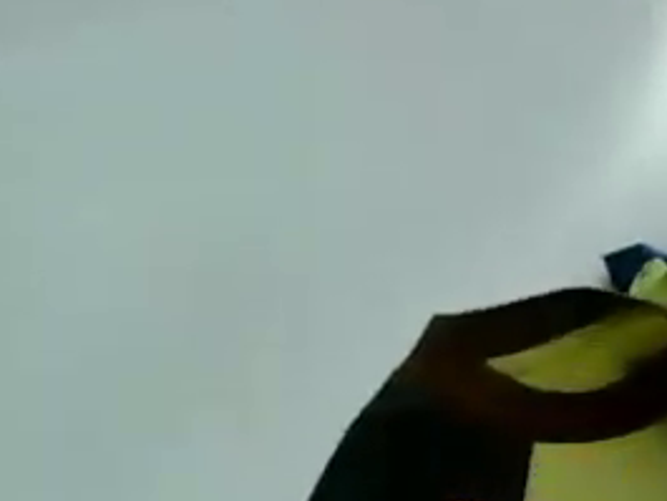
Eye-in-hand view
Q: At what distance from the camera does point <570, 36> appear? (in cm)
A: 49.7 centimeters
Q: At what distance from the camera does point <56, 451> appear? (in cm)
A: 12.8 centimeters
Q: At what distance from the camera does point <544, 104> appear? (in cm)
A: 34.2 centimeters
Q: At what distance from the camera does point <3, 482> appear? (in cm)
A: 11.8 centimeters
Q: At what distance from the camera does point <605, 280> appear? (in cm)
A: 21.6 centimeters
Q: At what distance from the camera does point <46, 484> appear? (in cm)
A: 12.1 centimeters
